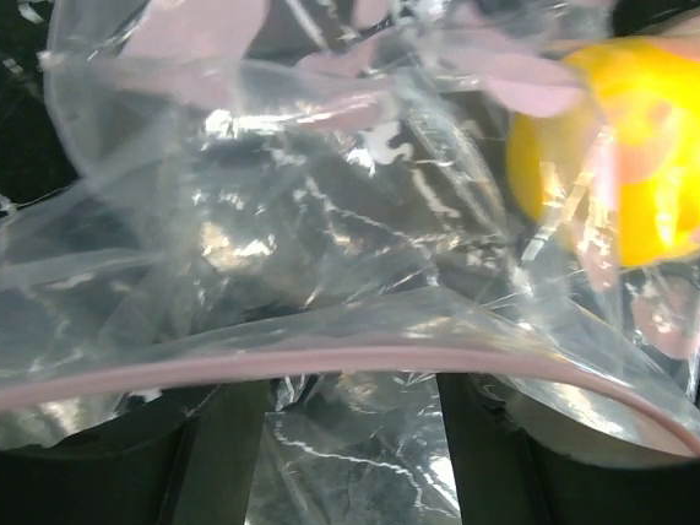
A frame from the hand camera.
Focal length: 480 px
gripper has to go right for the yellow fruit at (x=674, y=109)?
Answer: Yes.
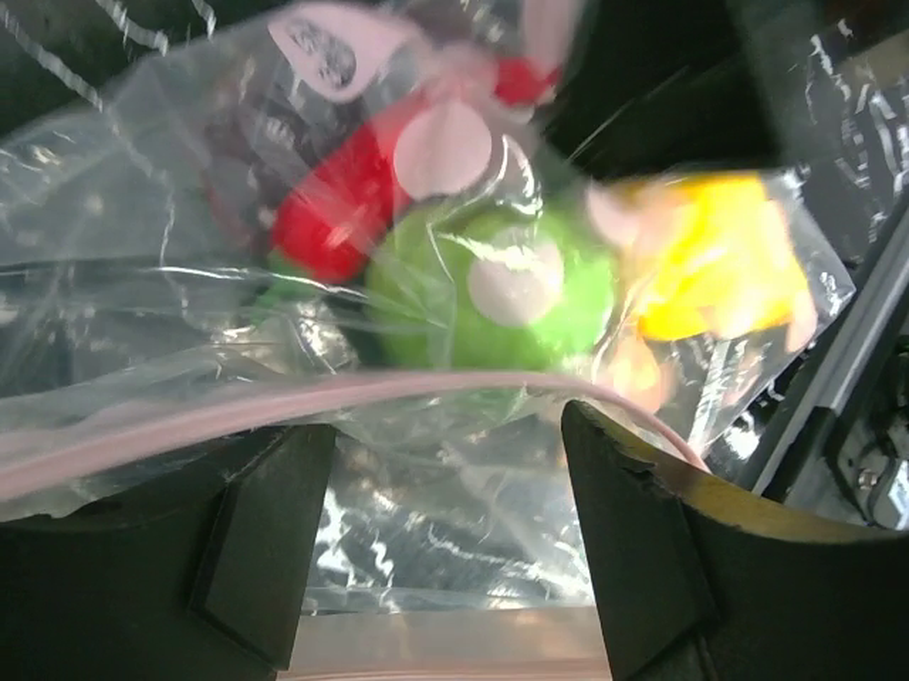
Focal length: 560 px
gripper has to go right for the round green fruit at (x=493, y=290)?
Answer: Yes.
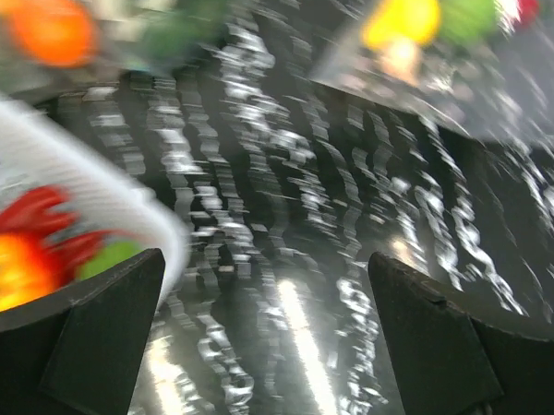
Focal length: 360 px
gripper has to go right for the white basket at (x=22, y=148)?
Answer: No.
